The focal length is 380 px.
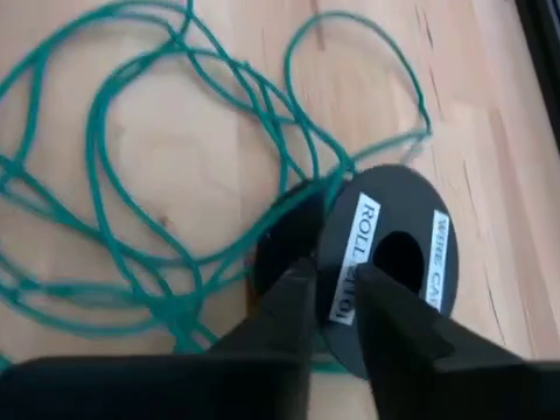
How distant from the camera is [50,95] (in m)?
0.132

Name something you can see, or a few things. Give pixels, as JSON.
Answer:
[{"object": "teal cord", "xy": [100, 175]}, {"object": "black spool", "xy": [385, 267]}]

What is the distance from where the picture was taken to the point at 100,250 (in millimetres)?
124

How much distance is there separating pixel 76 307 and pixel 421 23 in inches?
9.12

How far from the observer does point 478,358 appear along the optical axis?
0.055m

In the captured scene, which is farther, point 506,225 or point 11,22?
point 506,225

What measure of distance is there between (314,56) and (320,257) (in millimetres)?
120

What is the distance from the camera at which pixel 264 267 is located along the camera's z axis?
0.134 meters

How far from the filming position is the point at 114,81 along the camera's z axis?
142 mm

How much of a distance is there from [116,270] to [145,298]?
0.013 metres

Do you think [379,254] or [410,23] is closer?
[379,254]

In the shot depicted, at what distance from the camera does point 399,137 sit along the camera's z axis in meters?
0.190

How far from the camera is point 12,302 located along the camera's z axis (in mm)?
112

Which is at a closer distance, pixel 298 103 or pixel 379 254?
pixel 379 254

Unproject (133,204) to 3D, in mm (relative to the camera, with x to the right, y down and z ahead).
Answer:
(-50, -2, 131)

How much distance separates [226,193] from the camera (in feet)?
0.479

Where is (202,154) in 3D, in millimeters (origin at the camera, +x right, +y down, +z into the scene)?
(-30, -21, 147)

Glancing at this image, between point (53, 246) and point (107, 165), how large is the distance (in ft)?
0.102
